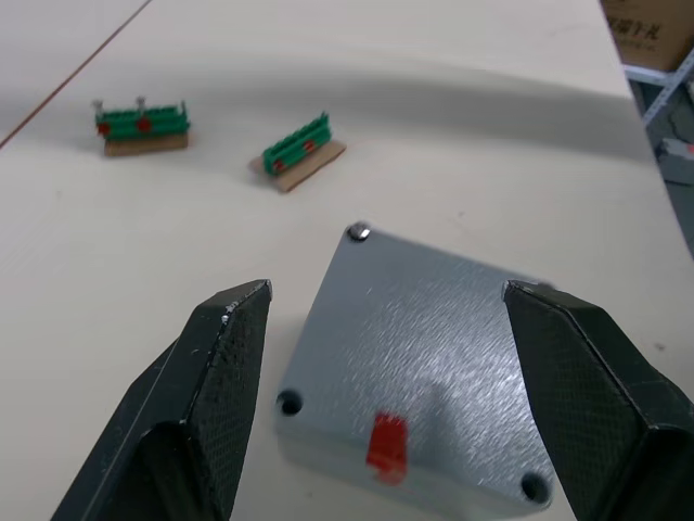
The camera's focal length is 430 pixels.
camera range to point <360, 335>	5 in
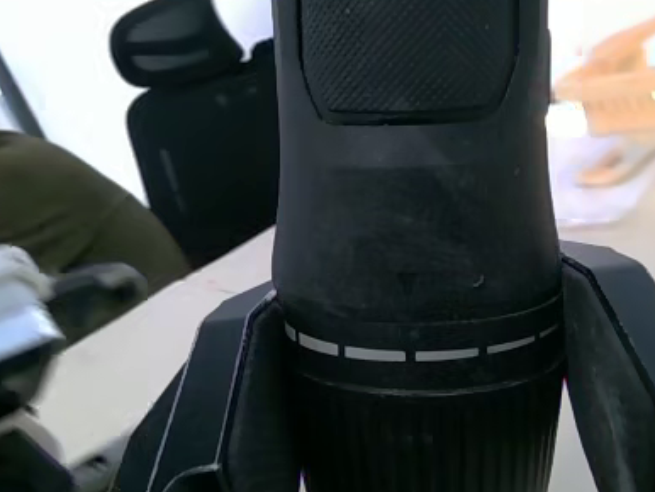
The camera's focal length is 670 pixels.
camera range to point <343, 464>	3 in
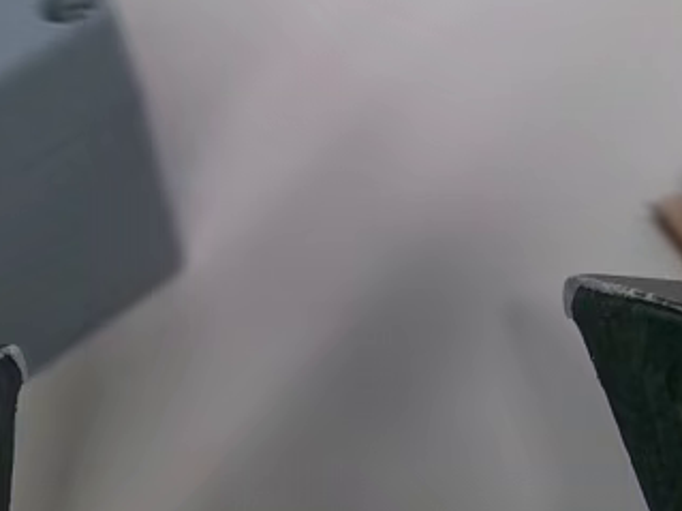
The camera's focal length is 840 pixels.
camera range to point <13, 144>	4 in
